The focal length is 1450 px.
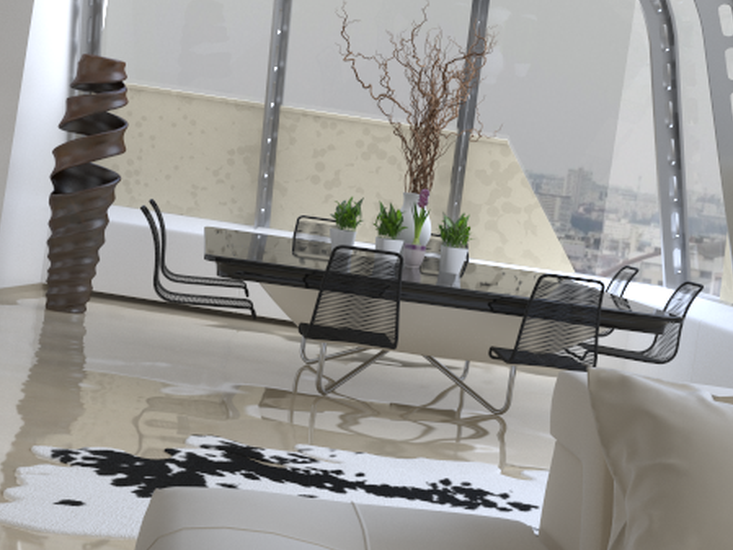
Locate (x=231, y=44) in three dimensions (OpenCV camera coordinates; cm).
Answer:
(-108, -184, 1167)

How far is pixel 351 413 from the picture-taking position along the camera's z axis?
7743mm

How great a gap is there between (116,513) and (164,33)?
7329 millimetres

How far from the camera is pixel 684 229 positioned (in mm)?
11417

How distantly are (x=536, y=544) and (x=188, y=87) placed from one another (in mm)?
9027

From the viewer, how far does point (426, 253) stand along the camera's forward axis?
34.8 feet

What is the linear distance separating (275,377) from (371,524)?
548 centimetres

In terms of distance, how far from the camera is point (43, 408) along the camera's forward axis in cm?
674

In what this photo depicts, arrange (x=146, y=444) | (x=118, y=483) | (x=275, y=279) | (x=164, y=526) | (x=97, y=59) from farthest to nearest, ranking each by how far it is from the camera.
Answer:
(x=97, y=59) > (x=275, y=279) > (x=146, y=444) > (x=118, y=483) > (x=164, y=526)

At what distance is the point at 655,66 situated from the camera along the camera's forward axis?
35.8 ft

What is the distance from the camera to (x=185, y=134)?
11896 mm

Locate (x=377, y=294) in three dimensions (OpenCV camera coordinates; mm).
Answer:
(62, 96, 7327)

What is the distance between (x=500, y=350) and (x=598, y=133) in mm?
4344

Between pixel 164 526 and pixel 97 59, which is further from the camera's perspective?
pixel 97 59

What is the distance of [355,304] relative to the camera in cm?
695

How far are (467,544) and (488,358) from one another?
195 inches

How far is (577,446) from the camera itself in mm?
3227

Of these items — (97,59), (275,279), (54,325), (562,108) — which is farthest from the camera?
(562,108)

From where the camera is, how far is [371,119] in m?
11.6

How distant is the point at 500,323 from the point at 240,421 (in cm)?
154

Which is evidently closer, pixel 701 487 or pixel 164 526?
pixel 701 487

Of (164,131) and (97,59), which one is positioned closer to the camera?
(97,59)

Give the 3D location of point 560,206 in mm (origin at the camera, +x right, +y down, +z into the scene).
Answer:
(1572, -554, 11631)
